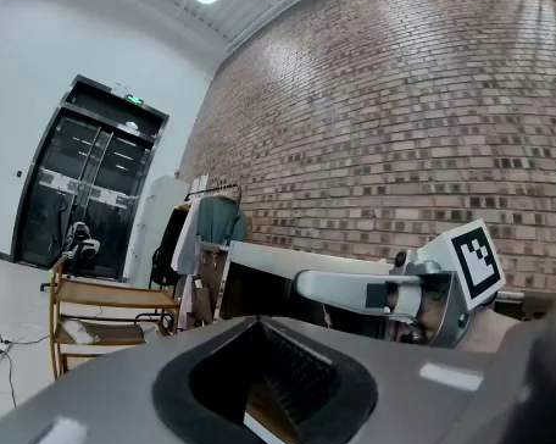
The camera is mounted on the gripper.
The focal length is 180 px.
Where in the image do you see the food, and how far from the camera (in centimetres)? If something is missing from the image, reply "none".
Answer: none
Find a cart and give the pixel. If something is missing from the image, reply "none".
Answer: (x=111, y=293)
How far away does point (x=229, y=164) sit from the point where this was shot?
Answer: The z-distance from the camera to point (x=229, y=164) is 189.5 centimeters.
